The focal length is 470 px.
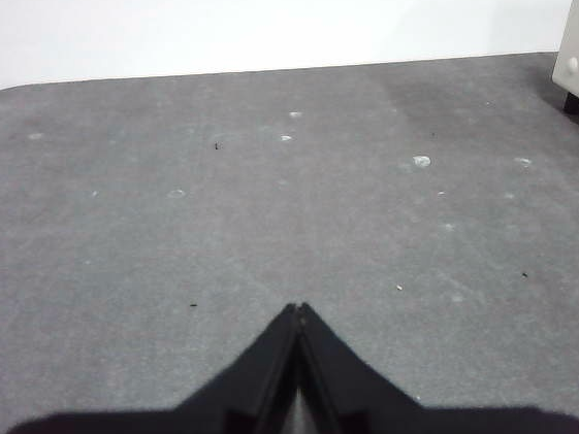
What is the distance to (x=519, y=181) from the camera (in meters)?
0.409

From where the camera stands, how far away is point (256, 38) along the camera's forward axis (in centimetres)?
70.6

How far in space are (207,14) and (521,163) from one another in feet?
1.576

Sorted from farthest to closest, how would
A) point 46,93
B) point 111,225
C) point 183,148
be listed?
point 46,93 → point 183,148 → point 111,225

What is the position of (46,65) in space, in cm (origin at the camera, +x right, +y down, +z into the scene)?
(-35.5, -22.2, 70.0)

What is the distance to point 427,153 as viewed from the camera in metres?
0.464

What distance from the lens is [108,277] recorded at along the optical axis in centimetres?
32.2

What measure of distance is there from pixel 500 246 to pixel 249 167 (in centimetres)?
23.5

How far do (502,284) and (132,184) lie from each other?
0.319 meters

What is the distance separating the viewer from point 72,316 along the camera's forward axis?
11.50 inches

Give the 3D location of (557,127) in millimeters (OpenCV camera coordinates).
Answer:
(287, -96, 501)

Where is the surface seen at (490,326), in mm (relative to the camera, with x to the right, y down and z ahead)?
(117, 64, 272)

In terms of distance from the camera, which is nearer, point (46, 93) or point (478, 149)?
point (478, 149)

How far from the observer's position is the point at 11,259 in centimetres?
34.5

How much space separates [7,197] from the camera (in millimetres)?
422

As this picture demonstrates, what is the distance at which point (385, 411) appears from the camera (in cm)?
5.8

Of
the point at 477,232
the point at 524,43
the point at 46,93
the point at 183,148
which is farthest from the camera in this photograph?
the point at 524,43

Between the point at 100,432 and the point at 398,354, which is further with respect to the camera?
the point at 398,354

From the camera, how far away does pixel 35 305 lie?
0.989 feet

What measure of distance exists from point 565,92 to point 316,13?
0.354m

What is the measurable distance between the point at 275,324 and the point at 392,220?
26.7 cm

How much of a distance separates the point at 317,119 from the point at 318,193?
0.559ft

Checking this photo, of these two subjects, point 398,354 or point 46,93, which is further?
point 46,93
